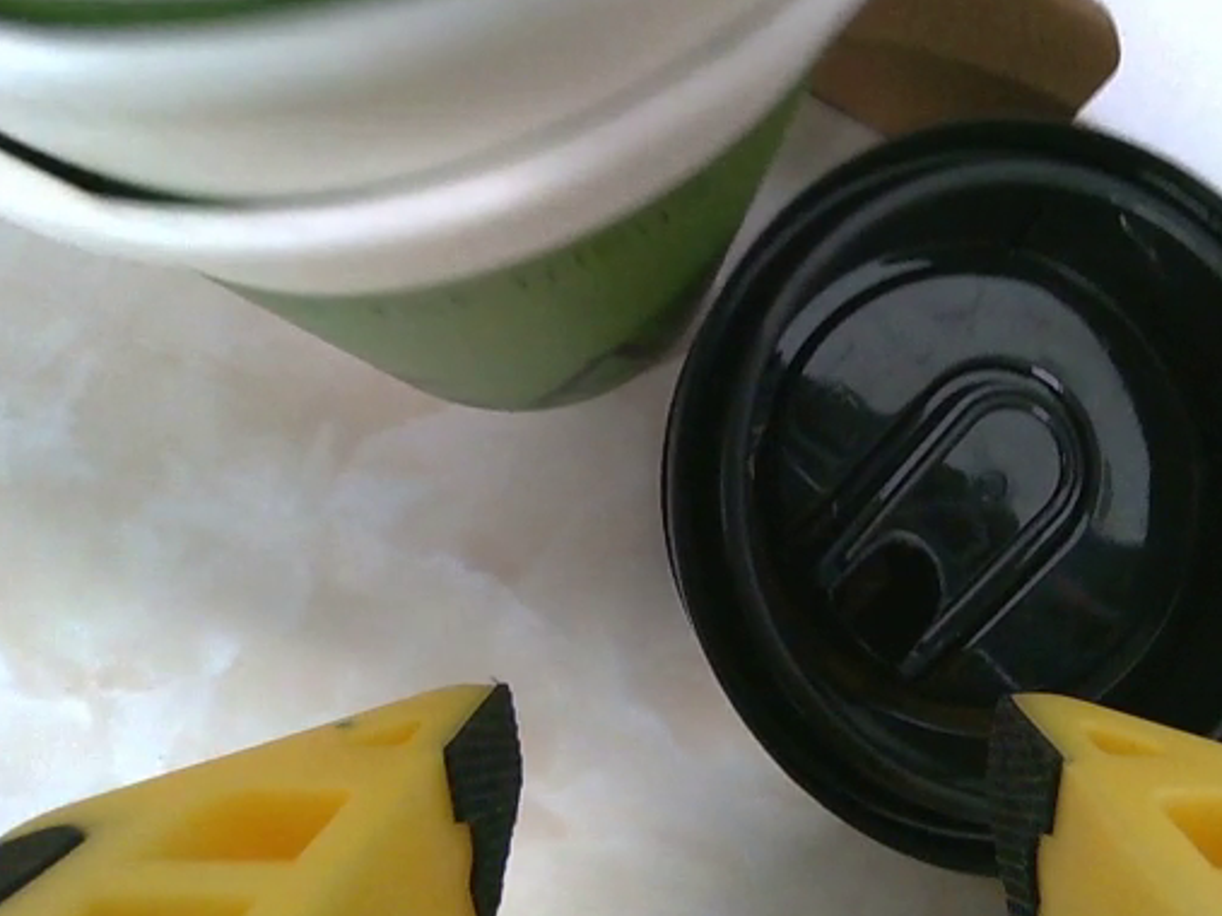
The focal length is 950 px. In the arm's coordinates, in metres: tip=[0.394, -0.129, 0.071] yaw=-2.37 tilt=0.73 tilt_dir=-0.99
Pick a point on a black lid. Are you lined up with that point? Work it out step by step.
Black lid: pixel (1018, 492)
Where the gripper would land if lowered vertically: (740, 728)
Offset right in the picture: about 0.041 m
Offset up in the picture: about 0.029 m
Picture right, in the arm's axes = (cos(yaw), sin(yaw)) = (cos(-2.37), sin(-2.37)) = (-0.717, -0.697)
Picture up, in the arm's axes = (-sin(yaw), cos(yaw)) = (0.697, -0.717)
Move = offset right * picture right + offset up * picture up = 0.041 * (-0.717, -0.697) + 0.029 * (0.697, -0.717) = (-0.009, -0.049) m
New position = tip + move = (0.394, -0.129) + (-0.009, -0.049) = (0.385, -0.178) m
Length of the move = sqrt((-0.009)^2 + (-0.049)^2) = 0.050 m
Lined up (within 0.02 m)? 0.050 >= 0.02, so no
